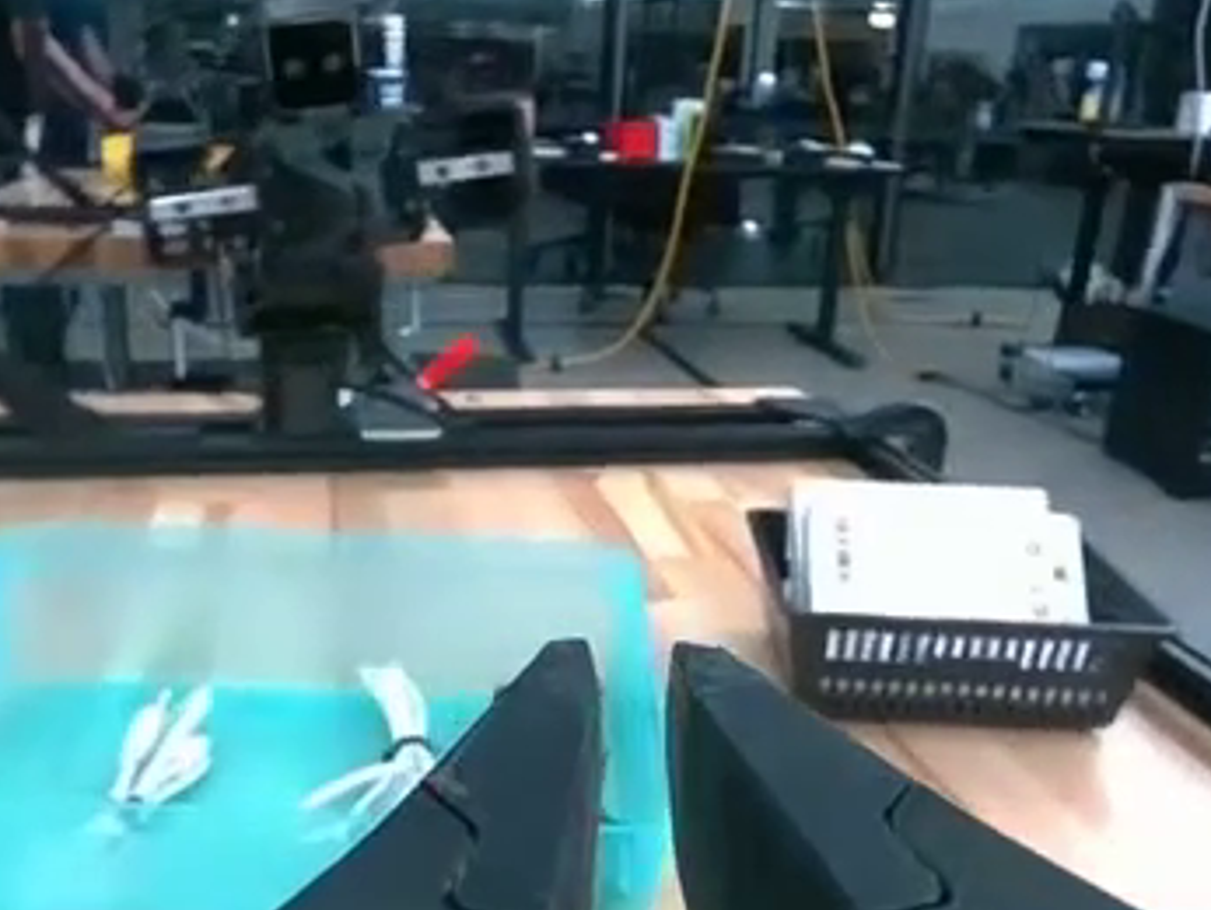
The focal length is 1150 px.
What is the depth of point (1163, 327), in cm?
329.7
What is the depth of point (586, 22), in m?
4.291
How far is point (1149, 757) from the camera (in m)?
0.444
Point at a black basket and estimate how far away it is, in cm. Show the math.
Position in the image: (880, 670)
Edges: (774, 610), (1149, 657)
Span in the image = sqrt((1149 - 774)^2 + (657 - 610)^2) = 378 px
Physical span: about 14.3 cm
Depth = focal length * physical span / span in the image = 1150 * 14.3 / 378 = 43.5 cm
